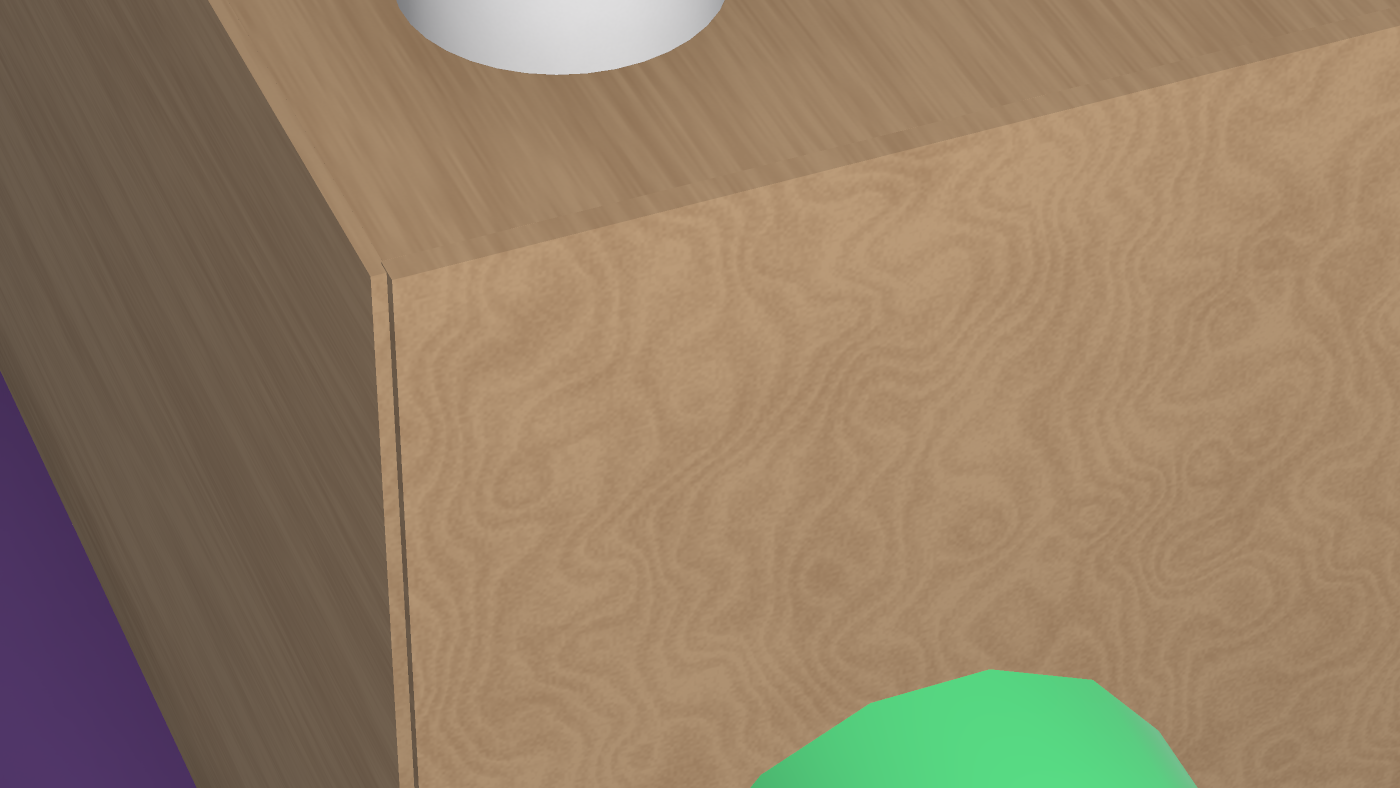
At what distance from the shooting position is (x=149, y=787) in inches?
49.09

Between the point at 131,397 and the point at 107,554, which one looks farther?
the point at 107,554

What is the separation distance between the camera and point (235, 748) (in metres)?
1.177

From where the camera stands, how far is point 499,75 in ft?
3.156

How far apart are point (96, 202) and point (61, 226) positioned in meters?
0.060

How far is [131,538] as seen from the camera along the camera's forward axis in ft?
4.084

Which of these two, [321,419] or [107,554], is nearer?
[321,419]

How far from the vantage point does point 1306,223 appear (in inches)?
39.49

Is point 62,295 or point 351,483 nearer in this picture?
point 351,483

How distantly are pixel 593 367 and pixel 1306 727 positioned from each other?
26.2 centimetres

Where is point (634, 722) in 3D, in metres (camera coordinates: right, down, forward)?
(-0.015, 0.076, 1.014)

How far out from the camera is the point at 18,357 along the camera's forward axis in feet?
4.429

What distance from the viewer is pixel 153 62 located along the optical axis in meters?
1.055

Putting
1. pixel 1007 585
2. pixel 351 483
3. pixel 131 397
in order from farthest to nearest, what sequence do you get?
pixel 131 397
pixel 1007 585
pixel 351 483

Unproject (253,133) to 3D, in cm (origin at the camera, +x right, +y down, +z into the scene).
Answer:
(-9.9, -5.8, 97.5)

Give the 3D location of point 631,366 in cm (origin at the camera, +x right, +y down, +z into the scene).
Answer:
(-1.5, -0.6, 94.7)

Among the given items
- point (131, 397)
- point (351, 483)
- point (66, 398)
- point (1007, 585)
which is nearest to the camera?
point (351, 483)

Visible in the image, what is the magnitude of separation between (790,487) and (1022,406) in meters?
0.058

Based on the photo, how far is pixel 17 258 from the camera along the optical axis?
4.287 ft

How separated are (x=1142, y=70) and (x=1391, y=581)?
0.190m

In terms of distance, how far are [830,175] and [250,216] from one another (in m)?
0.144

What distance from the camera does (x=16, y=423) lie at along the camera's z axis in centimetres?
137.0

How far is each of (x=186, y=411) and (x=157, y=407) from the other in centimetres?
3.7
